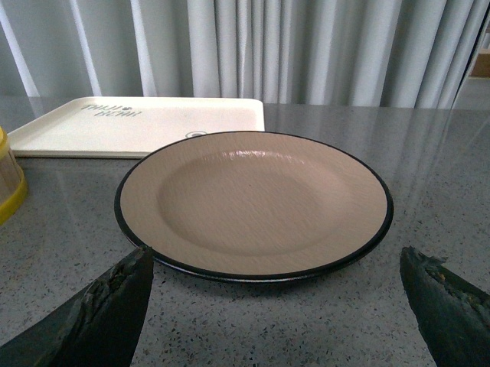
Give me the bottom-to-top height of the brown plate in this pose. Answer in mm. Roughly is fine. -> 50 mm.
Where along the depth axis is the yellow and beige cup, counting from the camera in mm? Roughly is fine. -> 307 mm.
